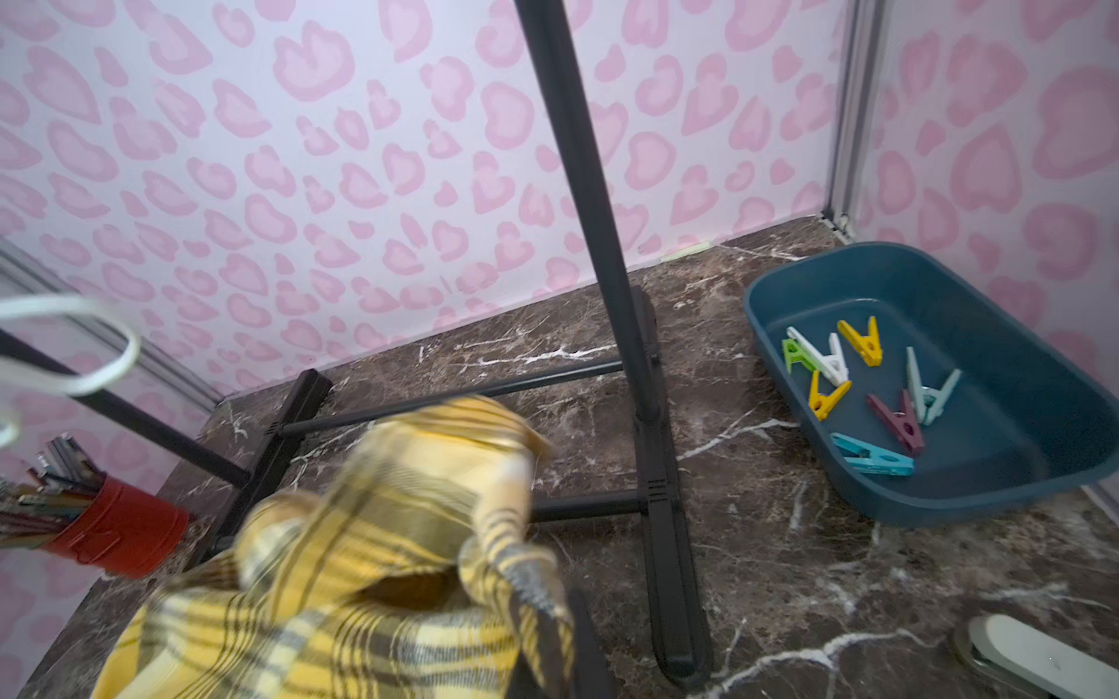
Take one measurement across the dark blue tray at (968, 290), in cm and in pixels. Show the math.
Actual span ≈ 24.3 cm
Edges: (894, 243), (985, 517)
Apparent span = √((985 − 894)² + (517 − 243)²) = 289 px
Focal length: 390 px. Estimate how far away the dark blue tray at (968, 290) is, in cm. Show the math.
Distance = focal length × actual span / apparent span = 390 × 24.3 / 289 = 32.8 cm
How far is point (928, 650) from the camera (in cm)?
25.0
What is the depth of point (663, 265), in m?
0.587
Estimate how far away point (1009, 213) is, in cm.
34.9
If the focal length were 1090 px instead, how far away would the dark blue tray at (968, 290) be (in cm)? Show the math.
Distance = focal length × actual span / apparent span = 1090 × 24.3 / 289 = 91.7 cm
